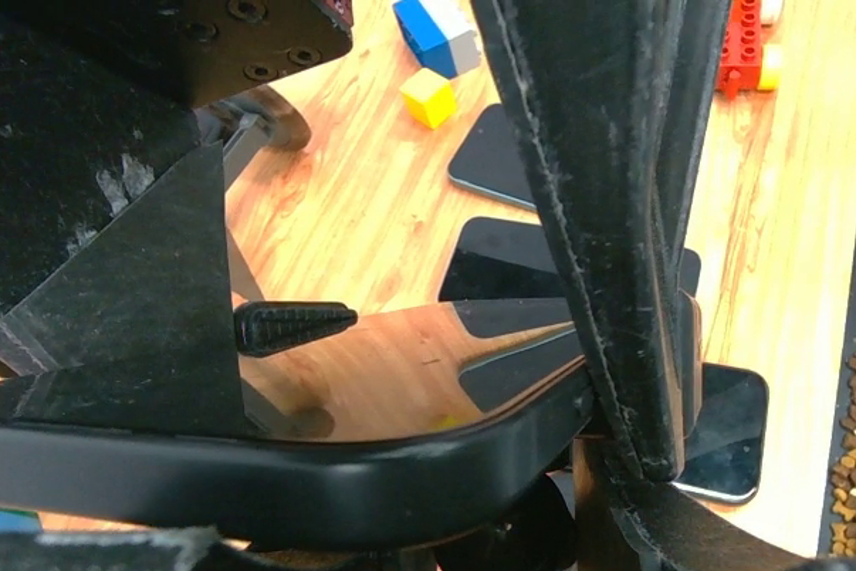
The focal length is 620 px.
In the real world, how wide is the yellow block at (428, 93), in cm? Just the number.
3.6
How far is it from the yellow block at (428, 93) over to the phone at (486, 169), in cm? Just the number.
7.2
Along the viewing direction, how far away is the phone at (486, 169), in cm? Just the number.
40.1
